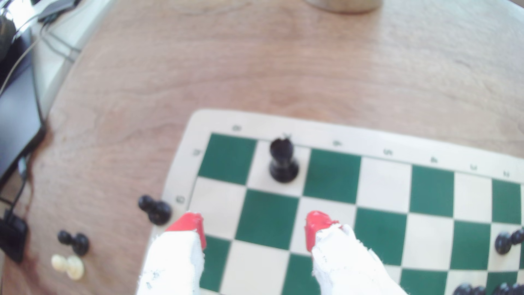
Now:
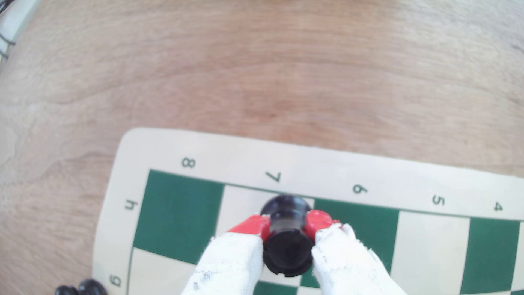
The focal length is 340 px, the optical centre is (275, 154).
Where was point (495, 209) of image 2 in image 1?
[431, 161]
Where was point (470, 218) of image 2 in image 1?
[411, 164]
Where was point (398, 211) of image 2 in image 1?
[361, 156]
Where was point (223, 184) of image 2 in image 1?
[257, 140]
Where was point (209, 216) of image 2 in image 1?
[248, 157]
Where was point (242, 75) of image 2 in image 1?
[269, 82]
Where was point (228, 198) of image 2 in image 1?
[260, 148]
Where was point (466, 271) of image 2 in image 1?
[411, 197]
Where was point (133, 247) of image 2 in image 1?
[197, 176]
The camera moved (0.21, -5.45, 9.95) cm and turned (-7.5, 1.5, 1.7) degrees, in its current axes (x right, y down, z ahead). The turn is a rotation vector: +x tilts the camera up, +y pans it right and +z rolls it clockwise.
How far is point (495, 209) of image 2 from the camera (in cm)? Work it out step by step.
Same point in image 1: (431, 161)
Lens distortion: too large to triangulate
Depth ≈ 12.8 cm
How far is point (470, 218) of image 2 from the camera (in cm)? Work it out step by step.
Same point in image 1: (411, 164)
Lens distortion: too large to triangulate
Depth ≈ 12.8 cm
